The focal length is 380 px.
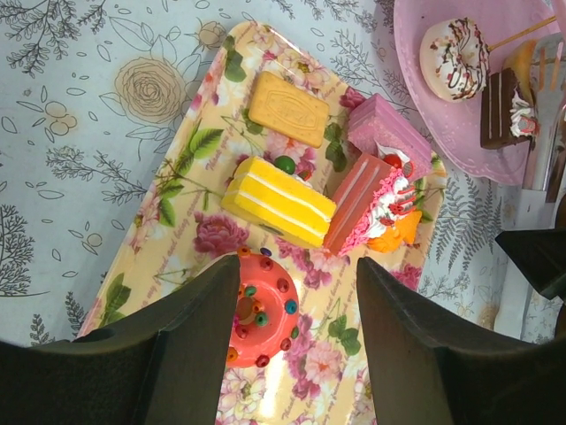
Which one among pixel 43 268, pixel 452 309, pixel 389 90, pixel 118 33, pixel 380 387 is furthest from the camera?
pixel 452 309

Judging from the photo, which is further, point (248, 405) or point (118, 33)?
point (248, 405)

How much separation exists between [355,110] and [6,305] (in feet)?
0.785

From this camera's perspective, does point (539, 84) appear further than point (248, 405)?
Yes

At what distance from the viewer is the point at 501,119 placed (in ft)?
1.126

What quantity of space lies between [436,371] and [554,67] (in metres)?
0.392

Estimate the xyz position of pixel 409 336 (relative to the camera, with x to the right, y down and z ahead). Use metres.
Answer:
(0.026, 0.026, 0.077)

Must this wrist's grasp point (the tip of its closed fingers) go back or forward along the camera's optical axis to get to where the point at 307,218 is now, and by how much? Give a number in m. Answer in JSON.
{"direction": "forward", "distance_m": 0.087}

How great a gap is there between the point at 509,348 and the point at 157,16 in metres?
0.250

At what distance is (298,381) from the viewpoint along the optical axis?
261mm

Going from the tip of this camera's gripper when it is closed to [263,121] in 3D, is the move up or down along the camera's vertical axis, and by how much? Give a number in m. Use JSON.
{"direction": "up", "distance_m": 0.079}

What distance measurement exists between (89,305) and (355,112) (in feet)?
0.686

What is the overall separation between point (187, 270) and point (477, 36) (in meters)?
0.301

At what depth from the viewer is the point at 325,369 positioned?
272mm

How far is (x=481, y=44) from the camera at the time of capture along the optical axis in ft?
1.040

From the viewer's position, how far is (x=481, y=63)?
317mm

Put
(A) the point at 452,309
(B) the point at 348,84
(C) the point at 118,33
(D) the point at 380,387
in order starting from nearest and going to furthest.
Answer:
(D) the point at 380,387 < (C) the point at 118,33 < (B) the point at 348,84 < (A) the point at 452,309

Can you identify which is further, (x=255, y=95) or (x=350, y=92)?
(x=350, y=92)

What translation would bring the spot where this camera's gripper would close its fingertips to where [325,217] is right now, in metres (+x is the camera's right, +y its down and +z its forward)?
(0.021, -0.017, 0.093)

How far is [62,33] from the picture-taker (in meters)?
0.210

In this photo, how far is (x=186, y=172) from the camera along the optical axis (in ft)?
0.766

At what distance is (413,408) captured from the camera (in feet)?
0.246

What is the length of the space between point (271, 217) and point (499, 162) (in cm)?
26.9

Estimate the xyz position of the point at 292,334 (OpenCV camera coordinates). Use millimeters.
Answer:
(6, 75, 232)

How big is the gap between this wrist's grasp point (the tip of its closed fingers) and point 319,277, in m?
0.127

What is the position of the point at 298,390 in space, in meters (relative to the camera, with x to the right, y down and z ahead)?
(0.011, 0.123, 0.261)

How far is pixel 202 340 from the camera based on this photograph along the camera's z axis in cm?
10.2
